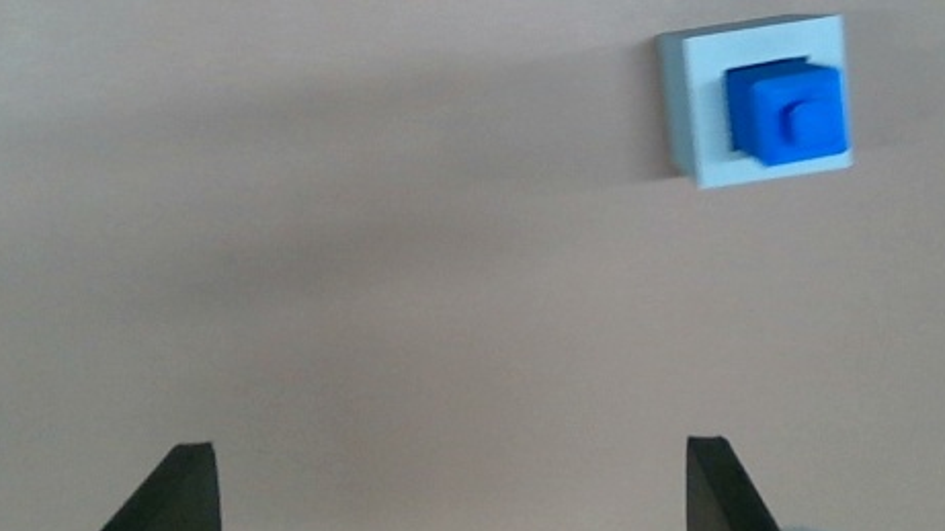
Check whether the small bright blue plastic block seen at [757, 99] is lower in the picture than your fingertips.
No.
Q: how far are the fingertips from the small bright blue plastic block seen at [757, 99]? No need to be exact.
The small bright blue plastic block seen at [757, 99] is located 0.30 metres from the end effector's fingertips.
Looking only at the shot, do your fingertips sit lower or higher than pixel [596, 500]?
In the shot, the fingertips appear higher than pixel [596, 500].
